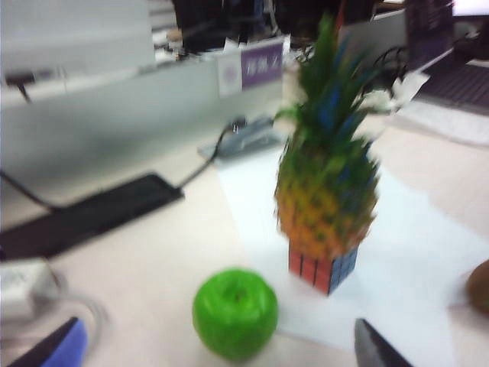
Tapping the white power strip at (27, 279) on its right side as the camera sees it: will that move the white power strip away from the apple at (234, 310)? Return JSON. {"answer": "yes"}
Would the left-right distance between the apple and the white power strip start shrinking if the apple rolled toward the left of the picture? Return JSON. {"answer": "yes"}
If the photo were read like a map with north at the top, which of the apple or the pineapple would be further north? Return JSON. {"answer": "the pineapple"}
